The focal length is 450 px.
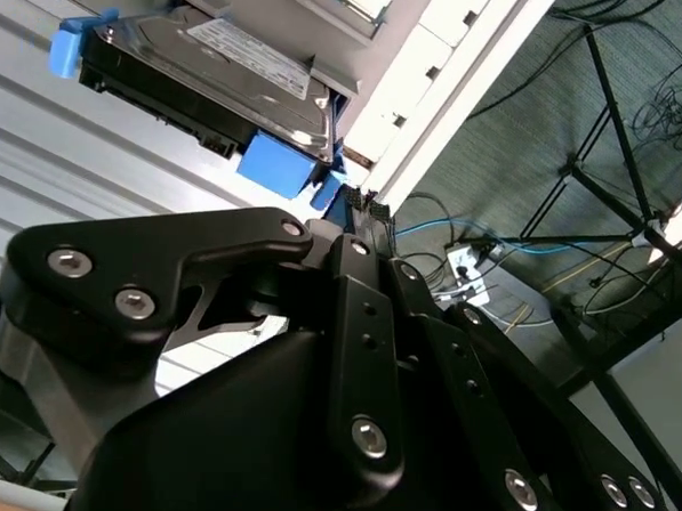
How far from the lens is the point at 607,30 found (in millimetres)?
1041

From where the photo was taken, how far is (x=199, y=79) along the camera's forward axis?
16.9 centimetres

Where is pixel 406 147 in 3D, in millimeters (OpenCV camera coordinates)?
(49, -81, 341)

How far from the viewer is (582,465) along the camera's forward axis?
8.4 cm

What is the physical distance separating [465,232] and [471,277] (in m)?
0.14

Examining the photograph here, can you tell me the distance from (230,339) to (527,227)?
1.01 meters

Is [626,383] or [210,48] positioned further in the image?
[626,383]

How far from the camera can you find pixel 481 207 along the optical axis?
1.28m

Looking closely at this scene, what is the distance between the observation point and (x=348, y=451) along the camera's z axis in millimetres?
60

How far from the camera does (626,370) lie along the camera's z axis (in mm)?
1251

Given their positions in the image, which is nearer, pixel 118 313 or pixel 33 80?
pixel 118 313

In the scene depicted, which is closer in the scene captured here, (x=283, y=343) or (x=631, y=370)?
(x=283, y=343)

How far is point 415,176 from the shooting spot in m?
0.35

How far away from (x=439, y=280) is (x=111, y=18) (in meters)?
1.31

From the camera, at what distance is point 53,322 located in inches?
2.62

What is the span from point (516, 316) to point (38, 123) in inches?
56.11

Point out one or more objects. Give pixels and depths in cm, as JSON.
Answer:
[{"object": "ribbed metal table", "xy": [35, 173], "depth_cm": 34.4}, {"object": "disk", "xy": [208, 71], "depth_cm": 17.8}]

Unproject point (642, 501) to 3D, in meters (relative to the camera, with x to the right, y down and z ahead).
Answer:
(0.054, 0.044, 0.081)
